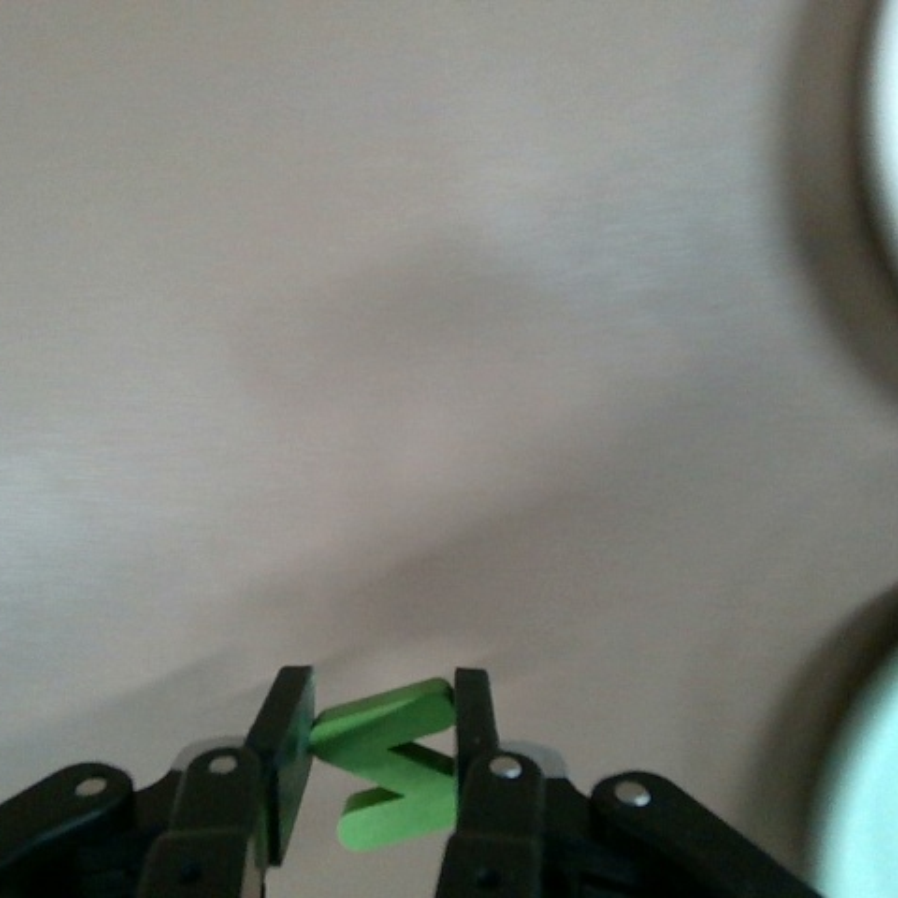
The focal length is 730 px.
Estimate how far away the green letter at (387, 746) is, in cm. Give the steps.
True size ≈ 3.2 cm
Edge pixels: (373, 697), (415, 837)
Size in pixels = √((415 − 373)² + (837 − 697)²) = 146 px
Distance = focal length × true size ÷ size in pixels = 730 × 3.2 ÷ 146 = 16.0 cm
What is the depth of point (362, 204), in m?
0.193
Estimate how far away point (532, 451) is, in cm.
20.4
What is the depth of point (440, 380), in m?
0.199
